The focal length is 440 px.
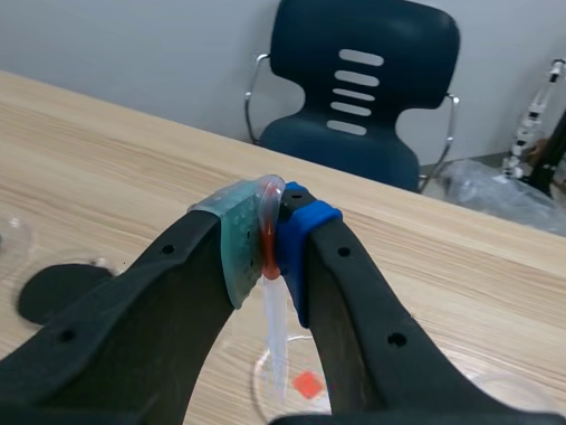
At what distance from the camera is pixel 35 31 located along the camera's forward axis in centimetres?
104.0

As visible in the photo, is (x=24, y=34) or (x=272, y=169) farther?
(x=24, y=34)

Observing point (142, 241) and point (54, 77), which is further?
point (54, 77)

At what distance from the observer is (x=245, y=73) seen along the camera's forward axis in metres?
1.224

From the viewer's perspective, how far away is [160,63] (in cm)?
115.4

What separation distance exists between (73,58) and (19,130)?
1.959 ft

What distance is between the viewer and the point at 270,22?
3.742 feet

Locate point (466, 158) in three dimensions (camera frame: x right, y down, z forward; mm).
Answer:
(761, -225, 1763)

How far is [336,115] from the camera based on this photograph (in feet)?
3.957

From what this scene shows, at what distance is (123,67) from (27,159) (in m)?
0.672

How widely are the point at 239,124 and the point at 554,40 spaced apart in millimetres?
1158

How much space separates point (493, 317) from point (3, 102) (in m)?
0.707

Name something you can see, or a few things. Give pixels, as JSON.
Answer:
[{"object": "dropper", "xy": [271, 304]}]

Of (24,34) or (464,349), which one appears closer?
(464,349)

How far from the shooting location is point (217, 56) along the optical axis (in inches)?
46.03

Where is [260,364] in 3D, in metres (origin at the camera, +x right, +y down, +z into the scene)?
(-0.019, 0.131, 0.387)

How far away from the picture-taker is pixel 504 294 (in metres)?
0.460

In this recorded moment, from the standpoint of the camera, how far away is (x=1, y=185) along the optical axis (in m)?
0.522
